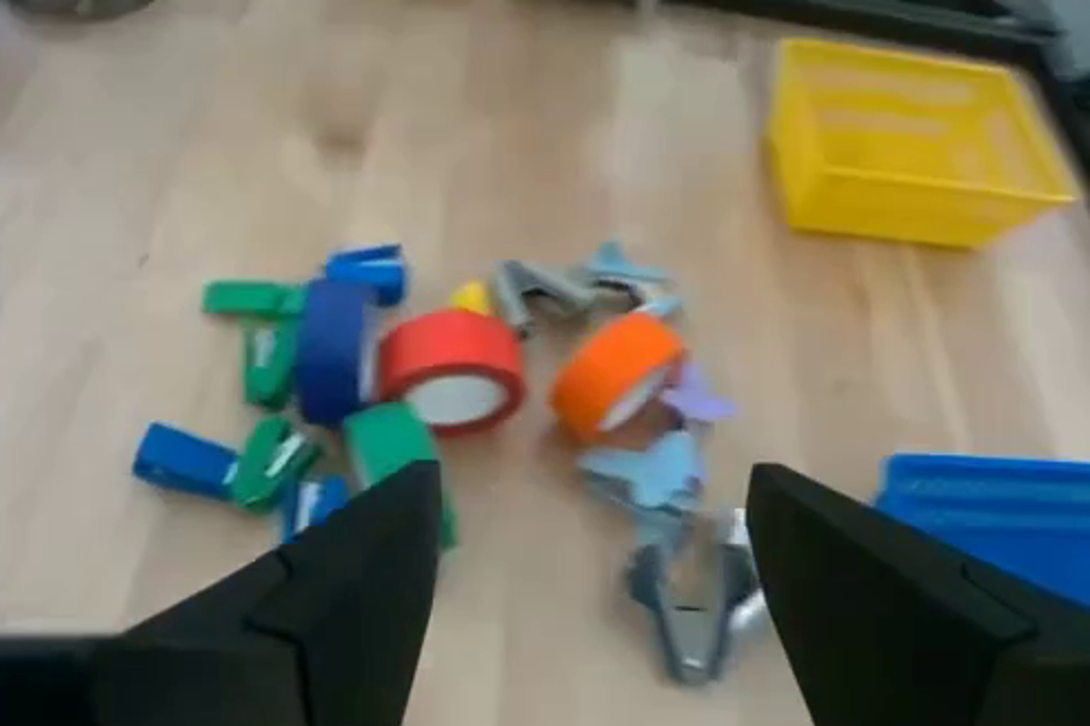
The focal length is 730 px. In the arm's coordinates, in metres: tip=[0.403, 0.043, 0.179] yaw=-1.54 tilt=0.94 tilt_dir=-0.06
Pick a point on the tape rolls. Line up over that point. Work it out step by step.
Tape rolls: at (445, 365)
Going straight down, the gripper lands at: (496, 699)
Gap right in the picture: about -0.029 m
Gap up in the picture: about 0.108 m
Picture right, in the arm's axes = (cos(yaw), sin(yaw)) = (cos(-1.54), sin(-1.54)) = (0.031, -1.000)
Picture up, in the arm's axes = (-sin(yaw), cos(yaw)) = (1.000, 0.031)
Move = gap right * picture right + gap up * picture up = -0.029 * (0.031, -1.000) + 0.108 * (1.000, 0.031) = (0.107, 0.032) m
New position = tip + move = (0.403, 0.043) + (0.107, 0.032) = (0.510, 0.075) m
Length of the move = sqrt(0.107^2 + 0.032^2) = 0.112 m
Lined up before moving (within 0.02 m)? 0.112 >= 0.02, so no
